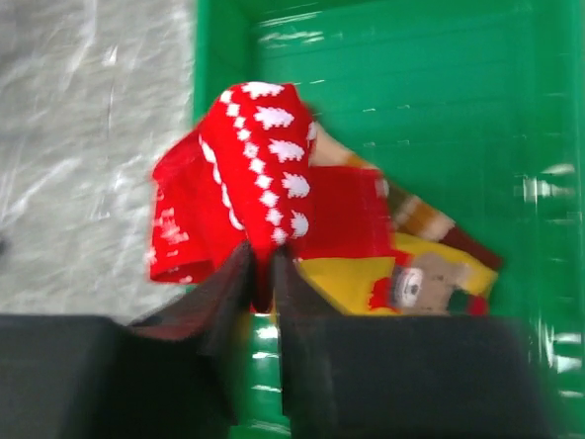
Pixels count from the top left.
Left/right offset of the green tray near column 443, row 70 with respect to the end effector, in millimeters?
127 to the right

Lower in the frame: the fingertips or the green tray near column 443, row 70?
the fingertips

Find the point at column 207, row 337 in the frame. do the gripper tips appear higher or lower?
higher

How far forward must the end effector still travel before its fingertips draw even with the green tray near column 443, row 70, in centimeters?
17.8

